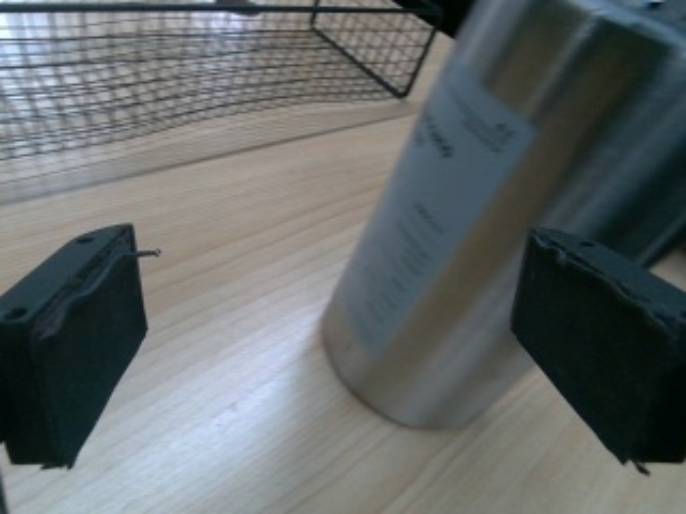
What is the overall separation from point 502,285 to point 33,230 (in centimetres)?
22.0

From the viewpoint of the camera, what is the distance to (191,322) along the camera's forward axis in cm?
21.5

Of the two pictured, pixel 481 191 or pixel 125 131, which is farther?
pixel 125 131

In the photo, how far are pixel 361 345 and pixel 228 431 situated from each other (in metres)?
0.065

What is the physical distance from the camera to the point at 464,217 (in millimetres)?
142

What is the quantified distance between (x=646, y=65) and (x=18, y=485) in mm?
218

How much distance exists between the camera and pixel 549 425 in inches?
9.34

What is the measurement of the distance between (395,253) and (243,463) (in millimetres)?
101

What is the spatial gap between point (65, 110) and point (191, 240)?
5.54 inches

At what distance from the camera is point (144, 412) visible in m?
0.180

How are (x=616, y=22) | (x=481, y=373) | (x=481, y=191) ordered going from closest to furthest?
(x=616, y=22), (x=481, y=191), (x=481, y=373)

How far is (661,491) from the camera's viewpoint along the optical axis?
232mm

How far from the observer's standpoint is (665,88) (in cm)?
10.5

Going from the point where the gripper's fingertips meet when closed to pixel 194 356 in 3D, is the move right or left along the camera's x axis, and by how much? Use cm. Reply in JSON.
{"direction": "left", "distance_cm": 6.7}

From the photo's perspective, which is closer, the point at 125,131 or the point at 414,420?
the point at 414,420

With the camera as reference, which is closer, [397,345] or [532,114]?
[532,114]

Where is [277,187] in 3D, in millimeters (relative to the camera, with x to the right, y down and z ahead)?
(-43, -46, 301)

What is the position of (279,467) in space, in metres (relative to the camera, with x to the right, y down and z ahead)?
(-0.025, 0.084, 0.183)

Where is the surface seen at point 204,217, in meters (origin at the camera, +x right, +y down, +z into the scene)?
(-0.081, -0.023, 0.263)

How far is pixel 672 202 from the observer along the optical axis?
0.120 meters

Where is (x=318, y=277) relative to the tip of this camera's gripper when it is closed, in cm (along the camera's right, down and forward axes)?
(-1.4, 0.5, 14.6)

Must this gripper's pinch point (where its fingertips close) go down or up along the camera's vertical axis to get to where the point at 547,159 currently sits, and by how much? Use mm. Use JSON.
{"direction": "up", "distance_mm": 31}

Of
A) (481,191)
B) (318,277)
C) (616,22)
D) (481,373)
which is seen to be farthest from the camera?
(318,277)

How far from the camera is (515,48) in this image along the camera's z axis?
0.387ft

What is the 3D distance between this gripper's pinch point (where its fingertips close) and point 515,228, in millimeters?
55

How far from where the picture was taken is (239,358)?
0.687 feet

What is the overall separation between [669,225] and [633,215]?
0.036 ft
